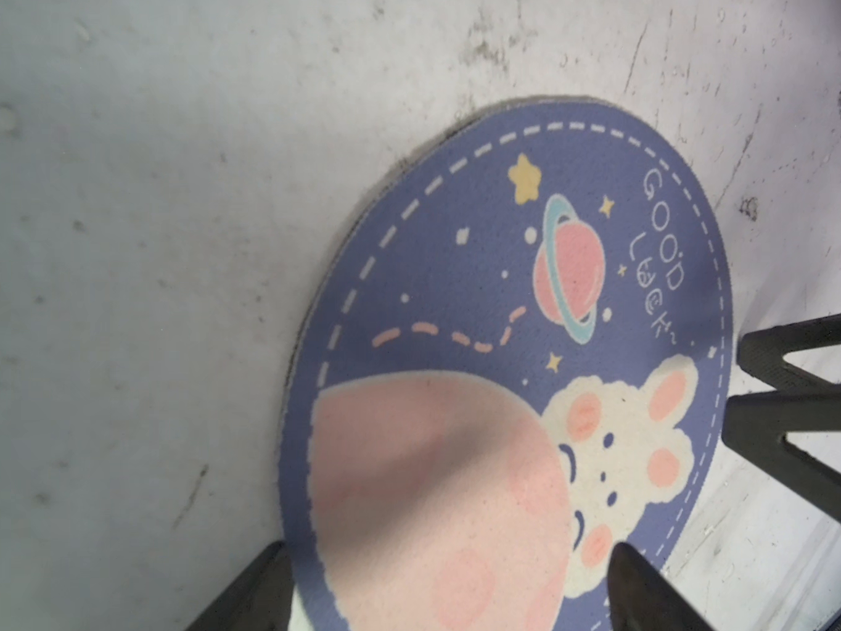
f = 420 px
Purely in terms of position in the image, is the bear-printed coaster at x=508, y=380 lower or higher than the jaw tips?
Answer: higher
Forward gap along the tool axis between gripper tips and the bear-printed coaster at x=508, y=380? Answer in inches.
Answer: approximately 1.3 in
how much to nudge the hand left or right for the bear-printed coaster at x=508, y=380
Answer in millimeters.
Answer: right: 14 mm
